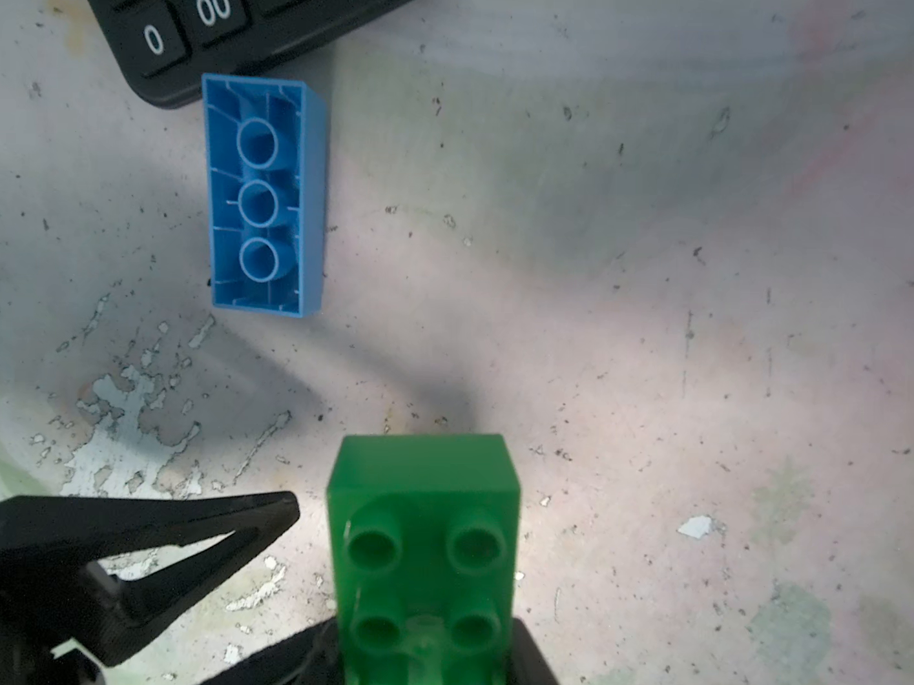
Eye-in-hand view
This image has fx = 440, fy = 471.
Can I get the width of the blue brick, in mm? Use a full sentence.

The real width of the blue brick is roughly 37 mm.

